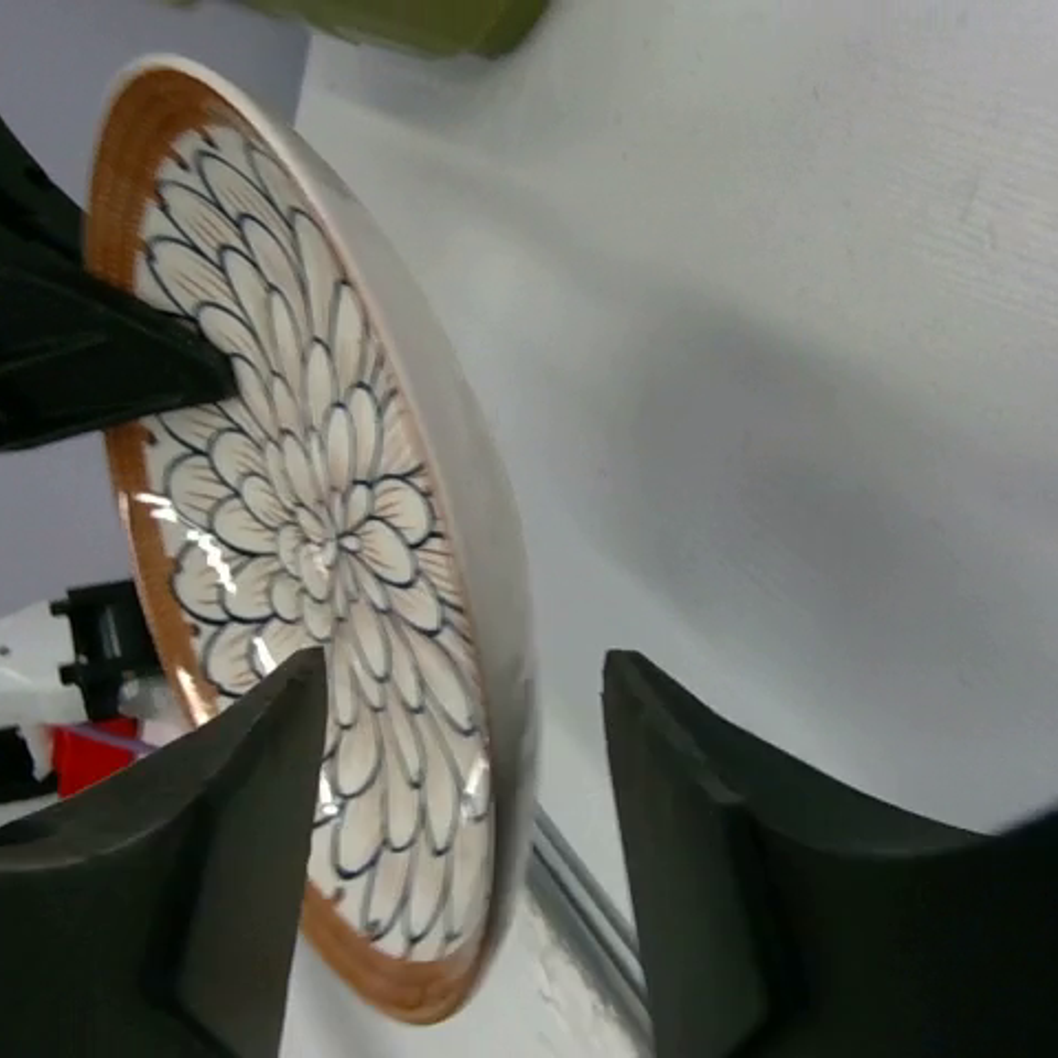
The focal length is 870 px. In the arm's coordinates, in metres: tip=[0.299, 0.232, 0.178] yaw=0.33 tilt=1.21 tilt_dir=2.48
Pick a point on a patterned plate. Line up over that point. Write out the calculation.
Patterned plate: at (333, 508)
Where the gripper would land: (980, 629)
Error right in the picture ≈ -0.065 m
Error up in the picture ≈ 0.034 m
Picture right, in the arm's axes = (cos(yaw), sin(yaw)) = (cos(0.33), sin(0.33)) = (0.946, 0.324)
Picture up, in the arm's axes = (-sin(yaw), cos(yaw)) = (-0.324, 0.946)
Move = error right × picture right + error up × picture up = -0.065 × (0.946, 0.324) + 0.034 × (-0.324, 0.946) = (-0.073, 0.011) m
Goal = tip + move = (0.299, 0.232) + (-0.073, 0.011) = (0.226, 0.243) m
Distance to move = √((-0.073)² + 0.011²) = 0.074 m
Lined up already (within 0.02 m)? 0.074 ≥ 0.02, so no
